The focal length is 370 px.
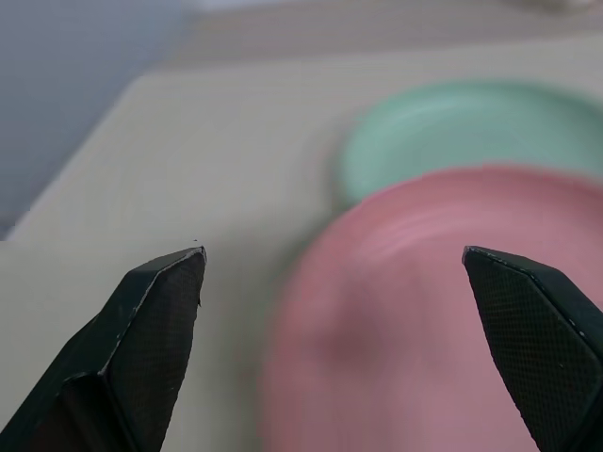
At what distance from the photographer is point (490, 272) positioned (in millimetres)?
89

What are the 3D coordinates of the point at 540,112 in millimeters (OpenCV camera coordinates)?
(177, -85, 272)

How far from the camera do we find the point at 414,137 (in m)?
0.27

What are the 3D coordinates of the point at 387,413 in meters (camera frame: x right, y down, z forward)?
(0.034, 0.074, 0.147)

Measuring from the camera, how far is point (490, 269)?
8.9 centimetres

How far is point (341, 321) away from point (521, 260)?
10.3 cm

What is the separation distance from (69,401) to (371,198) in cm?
16.2

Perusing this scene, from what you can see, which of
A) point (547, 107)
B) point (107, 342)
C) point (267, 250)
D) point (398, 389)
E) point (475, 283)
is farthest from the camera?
point (547, 107)

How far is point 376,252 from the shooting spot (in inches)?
7.75

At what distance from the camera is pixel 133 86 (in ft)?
1.35

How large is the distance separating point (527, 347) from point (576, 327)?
0.047ft

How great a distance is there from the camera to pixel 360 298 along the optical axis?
18.3 cm

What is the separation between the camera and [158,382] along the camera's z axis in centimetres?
7.0

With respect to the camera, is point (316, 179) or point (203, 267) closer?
point (203, 267)

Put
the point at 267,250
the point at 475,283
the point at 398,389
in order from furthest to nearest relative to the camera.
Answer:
the point at 267,250
the point at 398,389
the point at 475,283

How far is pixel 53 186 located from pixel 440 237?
11.62 inches

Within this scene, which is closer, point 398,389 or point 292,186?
point 398,389

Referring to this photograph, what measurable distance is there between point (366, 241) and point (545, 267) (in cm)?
12.1

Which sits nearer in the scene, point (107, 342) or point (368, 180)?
point (107, 342)

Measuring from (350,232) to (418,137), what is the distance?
11.8cm

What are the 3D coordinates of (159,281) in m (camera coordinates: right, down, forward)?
(-0.028, 0.011, 0.074)

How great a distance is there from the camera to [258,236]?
0.22m

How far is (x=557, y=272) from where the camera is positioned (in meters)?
0.07
